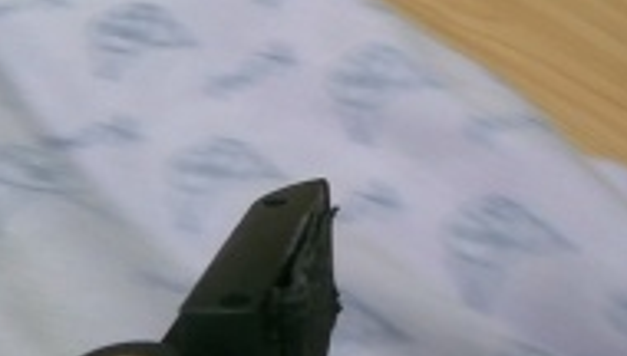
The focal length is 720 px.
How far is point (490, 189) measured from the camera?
0.609 feet

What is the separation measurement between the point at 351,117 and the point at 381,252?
45 mm

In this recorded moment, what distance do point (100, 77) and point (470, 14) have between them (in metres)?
0.136

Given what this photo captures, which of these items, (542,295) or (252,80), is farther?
(252,80)

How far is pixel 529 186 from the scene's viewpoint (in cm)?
18.3

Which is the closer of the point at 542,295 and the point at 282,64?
the point at 542,295

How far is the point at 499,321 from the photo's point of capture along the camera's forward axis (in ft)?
0.545

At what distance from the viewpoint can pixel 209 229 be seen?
0.196 m

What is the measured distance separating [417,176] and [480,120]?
0.079ft

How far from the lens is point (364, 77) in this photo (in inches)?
8.40

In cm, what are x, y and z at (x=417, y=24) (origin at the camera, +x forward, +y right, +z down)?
(27.2, 4.0, -5.9)

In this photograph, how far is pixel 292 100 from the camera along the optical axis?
21.7 cm

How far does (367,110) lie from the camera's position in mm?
207

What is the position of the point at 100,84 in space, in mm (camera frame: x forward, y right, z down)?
(233, -62, -29)

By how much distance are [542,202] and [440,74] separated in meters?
0.051

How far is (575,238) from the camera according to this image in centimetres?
17.3

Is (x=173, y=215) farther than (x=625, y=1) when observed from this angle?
No
